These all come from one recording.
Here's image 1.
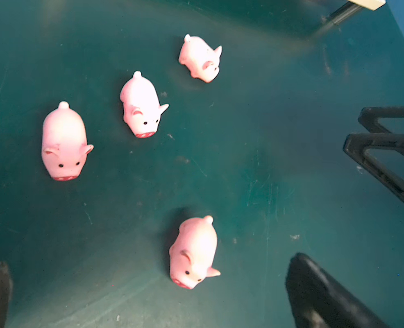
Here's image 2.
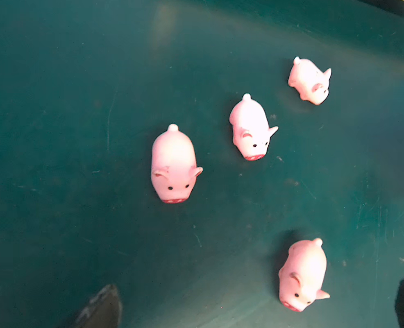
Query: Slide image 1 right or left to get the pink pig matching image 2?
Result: right
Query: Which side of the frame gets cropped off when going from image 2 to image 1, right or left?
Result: left
